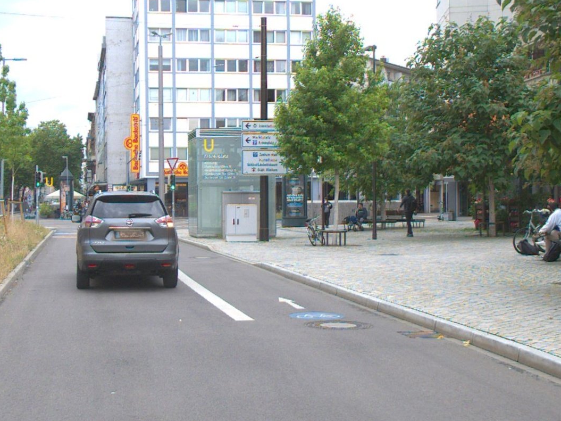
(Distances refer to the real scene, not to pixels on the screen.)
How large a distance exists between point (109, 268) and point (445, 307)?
18.0 feet

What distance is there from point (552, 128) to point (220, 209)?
24.5 metres

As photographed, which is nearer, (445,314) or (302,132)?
(445,314)

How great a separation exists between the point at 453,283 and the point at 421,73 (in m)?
18.9

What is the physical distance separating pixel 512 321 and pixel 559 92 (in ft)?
11.2

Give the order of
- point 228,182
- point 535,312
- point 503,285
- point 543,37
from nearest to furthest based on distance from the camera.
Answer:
point 535,312 → point 543,37 → point 503,285 → point 228,182

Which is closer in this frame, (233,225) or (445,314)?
(445,314)

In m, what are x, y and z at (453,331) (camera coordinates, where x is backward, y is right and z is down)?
(-10.35, 2.02, 1.35)

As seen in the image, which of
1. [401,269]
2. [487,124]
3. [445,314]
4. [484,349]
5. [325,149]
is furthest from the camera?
[487,124]

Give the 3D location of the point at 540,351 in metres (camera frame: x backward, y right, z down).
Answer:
(-8.59, 2.49, 1.30)

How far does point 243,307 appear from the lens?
12.8m

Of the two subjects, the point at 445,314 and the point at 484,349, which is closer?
the point at 484,349

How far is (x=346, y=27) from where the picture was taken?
29.3 m

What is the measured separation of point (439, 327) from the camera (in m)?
10.7

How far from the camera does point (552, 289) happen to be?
14603 mm

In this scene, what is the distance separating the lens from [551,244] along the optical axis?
20604mm

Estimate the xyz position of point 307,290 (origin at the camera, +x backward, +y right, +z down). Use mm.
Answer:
(-15510, 479, 1361)

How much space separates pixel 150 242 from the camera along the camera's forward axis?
46.7 feet

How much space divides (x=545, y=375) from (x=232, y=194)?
1075 inches

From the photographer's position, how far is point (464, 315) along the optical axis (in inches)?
440

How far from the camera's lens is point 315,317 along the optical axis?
1179 centimetres

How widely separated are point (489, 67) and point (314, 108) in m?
7.55

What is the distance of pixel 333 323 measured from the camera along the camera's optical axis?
37.1 ft
